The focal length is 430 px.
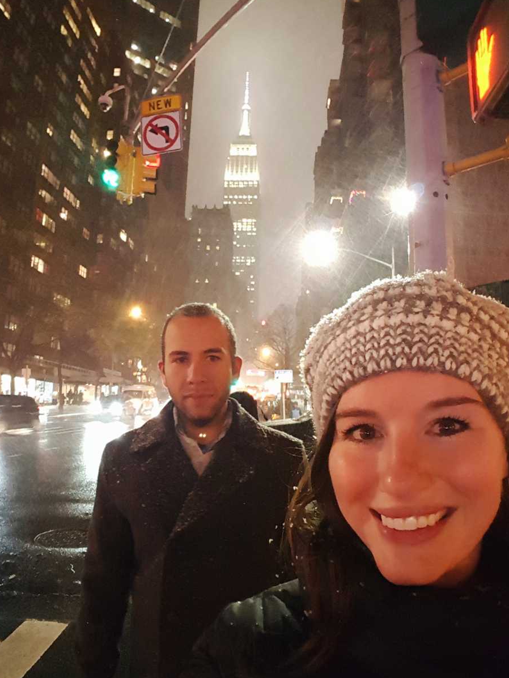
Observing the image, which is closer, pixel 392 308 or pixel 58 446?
pixel 392 308

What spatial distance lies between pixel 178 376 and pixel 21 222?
238 feet

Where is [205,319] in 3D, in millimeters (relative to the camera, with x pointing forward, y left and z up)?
(2571, 291, 114)

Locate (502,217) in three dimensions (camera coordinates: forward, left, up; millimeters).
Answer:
(9617, -5465, 2684)

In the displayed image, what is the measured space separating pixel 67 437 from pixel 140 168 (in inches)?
639

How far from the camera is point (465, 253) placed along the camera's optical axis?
993cm

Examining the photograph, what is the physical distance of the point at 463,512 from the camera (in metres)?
1.11

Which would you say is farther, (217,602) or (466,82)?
(466,82)

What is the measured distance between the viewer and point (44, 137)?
75911 millimetres

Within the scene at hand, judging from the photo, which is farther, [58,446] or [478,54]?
[58,446]

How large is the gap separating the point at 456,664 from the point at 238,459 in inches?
53.7

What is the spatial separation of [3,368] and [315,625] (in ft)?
206

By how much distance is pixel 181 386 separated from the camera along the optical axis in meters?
2.43

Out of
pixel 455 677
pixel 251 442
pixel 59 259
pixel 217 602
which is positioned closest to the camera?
pixel 455 677

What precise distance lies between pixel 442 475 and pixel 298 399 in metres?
53.3

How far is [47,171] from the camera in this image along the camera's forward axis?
253ft

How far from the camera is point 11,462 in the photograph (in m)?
13.7

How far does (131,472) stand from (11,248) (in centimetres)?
6439

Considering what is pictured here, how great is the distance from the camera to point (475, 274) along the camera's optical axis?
9732mm

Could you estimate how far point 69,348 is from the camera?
68.9 meters

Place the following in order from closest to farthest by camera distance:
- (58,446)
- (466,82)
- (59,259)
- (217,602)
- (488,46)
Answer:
(217,602), (488,46), (466,82), (58,446), (59,259)

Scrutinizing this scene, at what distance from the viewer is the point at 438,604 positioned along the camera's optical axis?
1.06 m

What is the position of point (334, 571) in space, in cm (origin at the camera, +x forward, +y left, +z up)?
(126, -23, -67)
